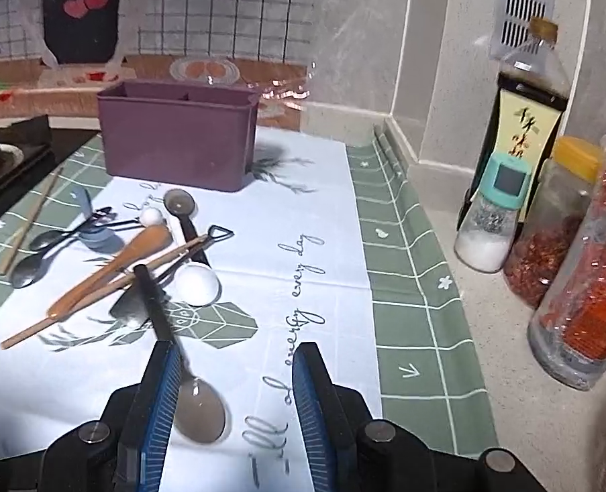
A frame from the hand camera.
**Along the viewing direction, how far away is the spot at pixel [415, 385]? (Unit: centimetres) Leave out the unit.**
27.6

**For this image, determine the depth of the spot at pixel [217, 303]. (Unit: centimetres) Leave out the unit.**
32.0

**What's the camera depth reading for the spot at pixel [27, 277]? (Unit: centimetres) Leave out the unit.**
30.0

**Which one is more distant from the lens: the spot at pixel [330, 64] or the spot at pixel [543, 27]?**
spot at pixel [330, 64]

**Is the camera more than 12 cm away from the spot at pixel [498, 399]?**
Yes.

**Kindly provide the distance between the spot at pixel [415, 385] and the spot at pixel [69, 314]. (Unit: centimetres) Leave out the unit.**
26.3

